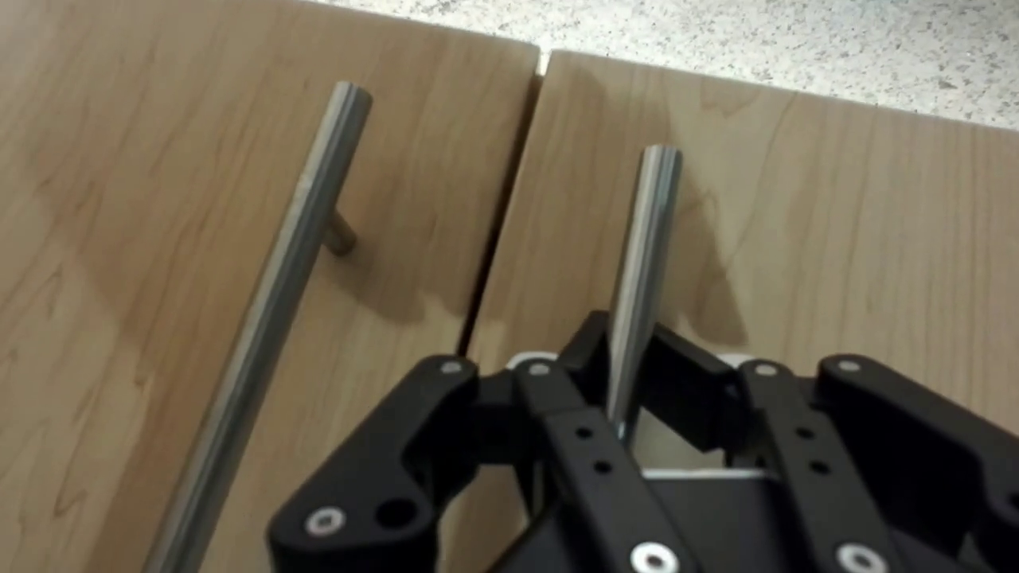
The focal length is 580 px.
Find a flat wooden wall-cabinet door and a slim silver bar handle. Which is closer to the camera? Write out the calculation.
Flat wooden wall-cabinet door: at (845, 262), depth ≈ 18.0 cm
Slim silver bar handle: at (648, 232), depth ≈ 14.9 cm
Compare the depths: 14.9 < 18.0
Closer to the camera: slim silver bar handle
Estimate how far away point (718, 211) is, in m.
0.19
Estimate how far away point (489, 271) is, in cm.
19.0
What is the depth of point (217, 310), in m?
0.18
